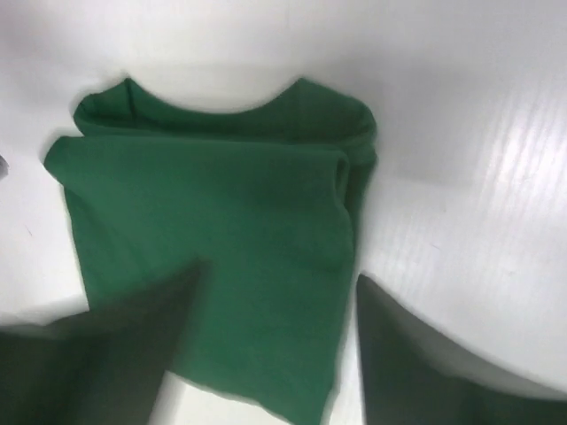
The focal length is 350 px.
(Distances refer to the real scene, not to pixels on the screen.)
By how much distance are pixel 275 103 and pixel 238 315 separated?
6.12 inches

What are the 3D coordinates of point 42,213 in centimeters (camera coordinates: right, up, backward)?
(-24.3, 0.4, -34.4)

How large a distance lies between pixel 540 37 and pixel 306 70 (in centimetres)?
10.8

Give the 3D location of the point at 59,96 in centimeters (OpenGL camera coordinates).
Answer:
(-17.7, 9.5, -26.9)

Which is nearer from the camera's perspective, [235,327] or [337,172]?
[337,172]

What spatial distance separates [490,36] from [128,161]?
0.220 metres

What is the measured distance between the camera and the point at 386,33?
0.169 m

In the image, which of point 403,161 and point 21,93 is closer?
point 403,161

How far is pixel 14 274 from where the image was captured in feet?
1.377

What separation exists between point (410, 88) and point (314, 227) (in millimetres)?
92

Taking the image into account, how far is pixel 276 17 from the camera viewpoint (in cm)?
18.6

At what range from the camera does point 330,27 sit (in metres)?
0.178

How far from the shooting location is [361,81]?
183 millimetres

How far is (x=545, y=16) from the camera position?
0.146 metres

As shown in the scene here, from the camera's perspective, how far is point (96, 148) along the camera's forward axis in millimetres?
246

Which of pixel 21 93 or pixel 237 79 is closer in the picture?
pixel 237 79

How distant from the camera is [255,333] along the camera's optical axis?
263 mm

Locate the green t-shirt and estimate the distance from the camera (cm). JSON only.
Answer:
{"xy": [221, 186], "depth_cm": 21.8}
